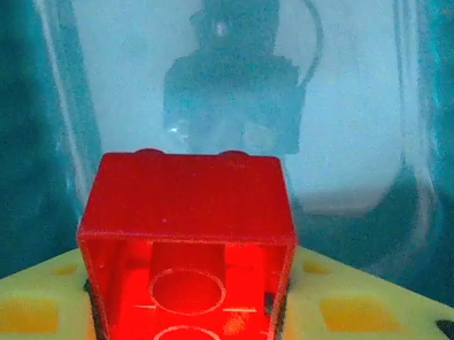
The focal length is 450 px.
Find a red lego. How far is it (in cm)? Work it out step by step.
Location: (187, 238)
Opposite edges: (85, 263), (290, 263)
Size in pixels = 290 - 85 = 205 px
Physical size: about 3.2 cm
Depth = focal length * physical size / size in pixels = 450 * 3.2 / 205 = 7.0 cm
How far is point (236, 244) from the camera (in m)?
0.07
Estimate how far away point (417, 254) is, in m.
0.16
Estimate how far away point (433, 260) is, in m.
0.16
